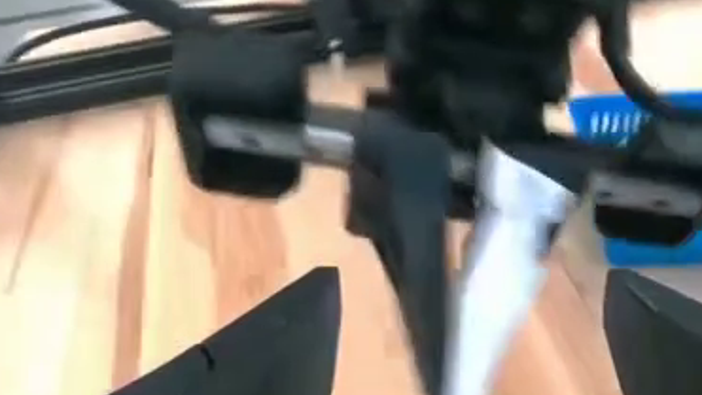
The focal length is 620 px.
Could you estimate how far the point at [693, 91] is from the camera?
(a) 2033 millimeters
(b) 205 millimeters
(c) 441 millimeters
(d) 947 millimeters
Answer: (c) 441 millimeters
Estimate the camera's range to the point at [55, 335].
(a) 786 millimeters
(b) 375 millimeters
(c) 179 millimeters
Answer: (b) 375 millimeters
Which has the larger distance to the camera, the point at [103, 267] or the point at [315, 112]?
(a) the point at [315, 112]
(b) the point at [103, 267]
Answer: (b) the point at [103, 267]
